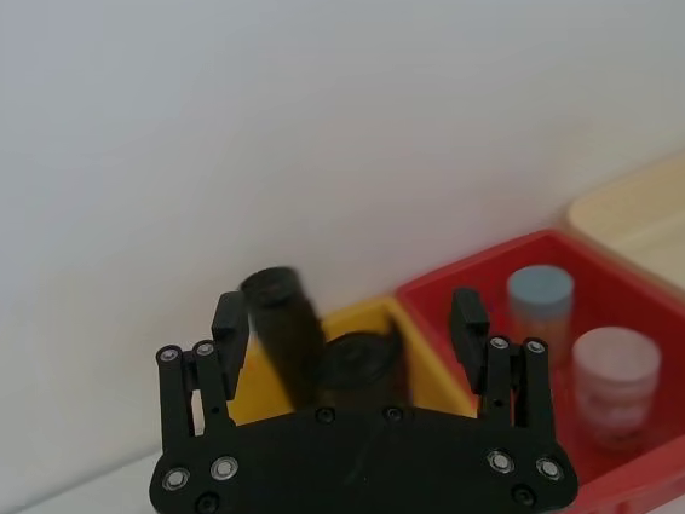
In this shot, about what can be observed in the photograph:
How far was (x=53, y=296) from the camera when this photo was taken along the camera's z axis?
0.334 m

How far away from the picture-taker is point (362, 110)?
0.382m

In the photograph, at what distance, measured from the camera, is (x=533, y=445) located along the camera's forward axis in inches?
4.32

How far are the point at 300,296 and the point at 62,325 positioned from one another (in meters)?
0.177

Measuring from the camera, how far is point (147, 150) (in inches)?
12.86

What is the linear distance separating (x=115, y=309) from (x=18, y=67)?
0.173 metres

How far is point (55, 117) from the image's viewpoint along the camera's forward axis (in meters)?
0.295

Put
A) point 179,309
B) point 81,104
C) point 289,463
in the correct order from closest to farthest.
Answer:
point 289,463 < point 81,104 < point 179,309

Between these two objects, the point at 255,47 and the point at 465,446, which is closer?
the point at 465,446

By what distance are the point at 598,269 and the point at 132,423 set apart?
0.424 meters

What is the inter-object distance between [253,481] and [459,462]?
0.045 metres

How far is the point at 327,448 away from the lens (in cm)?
10.8

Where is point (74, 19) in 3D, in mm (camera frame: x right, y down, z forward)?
(-162, -143, 281)

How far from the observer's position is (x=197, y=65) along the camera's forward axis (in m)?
0.320

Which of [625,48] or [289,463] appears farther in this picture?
[625,48]

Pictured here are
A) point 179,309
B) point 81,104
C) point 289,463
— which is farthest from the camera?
point 179,309

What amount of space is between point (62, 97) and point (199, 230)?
12.5cm

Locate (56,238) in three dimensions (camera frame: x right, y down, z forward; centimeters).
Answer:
(-19.7, -1.2, 32.2)

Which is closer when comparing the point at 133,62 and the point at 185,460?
the point at 185,460

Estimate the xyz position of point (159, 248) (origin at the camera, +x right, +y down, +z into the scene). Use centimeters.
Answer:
(-13.8, -0.6, 35.4)

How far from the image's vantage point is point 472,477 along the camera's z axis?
10.1 cm

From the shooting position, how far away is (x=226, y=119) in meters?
0.342

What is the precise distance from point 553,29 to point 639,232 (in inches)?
9.91
